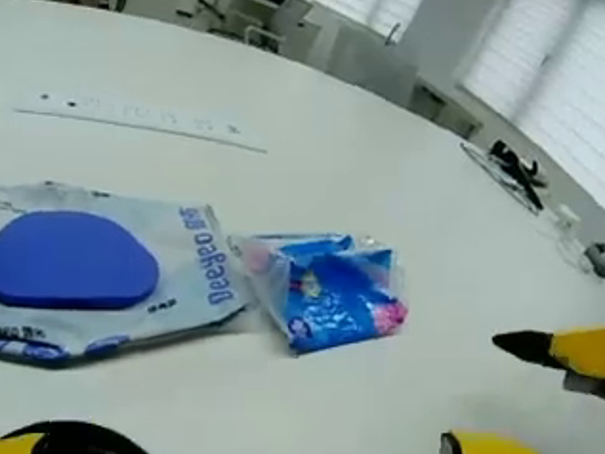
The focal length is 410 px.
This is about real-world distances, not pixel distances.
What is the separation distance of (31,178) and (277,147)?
0.31 metres

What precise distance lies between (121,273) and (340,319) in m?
0.16

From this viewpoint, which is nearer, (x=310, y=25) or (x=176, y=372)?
(x=176, y=372)

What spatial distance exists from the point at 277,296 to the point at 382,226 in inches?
9.74

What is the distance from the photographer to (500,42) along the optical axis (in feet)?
7.72

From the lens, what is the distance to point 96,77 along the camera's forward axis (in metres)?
0.45

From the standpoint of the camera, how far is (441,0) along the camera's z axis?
9.007ft

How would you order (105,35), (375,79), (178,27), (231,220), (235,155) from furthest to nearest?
(375,79) > (178,27) > (105,35) > (235,155) > (231,220)

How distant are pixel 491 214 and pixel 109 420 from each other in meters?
0.85

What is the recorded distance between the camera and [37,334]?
16.8cm

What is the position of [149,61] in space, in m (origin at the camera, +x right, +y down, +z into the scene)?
(-0.233, -0.269, 0.574)

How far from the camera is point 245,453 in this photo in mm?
187

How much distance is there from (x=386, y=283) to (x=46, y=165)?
1.008 feet

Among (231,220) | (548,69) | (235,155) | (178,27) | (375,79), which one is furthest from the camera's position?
(548,69)

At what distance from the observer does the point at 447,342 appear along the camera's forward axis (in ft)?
1.18

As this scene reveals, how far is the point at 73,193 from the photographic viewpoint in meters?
0.25

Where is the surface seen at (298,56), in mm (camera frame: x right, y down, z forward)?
(3, -1392, 3096)

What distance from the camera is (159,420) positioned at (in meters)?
0.18

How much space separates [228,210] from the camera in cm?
35.0

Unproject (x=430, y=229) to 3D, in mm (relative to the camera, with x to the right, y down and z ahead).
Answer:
(181, 2, 552)

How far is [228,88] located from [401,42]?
2958 mm

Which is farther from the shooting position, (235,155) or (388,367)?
(235,155)
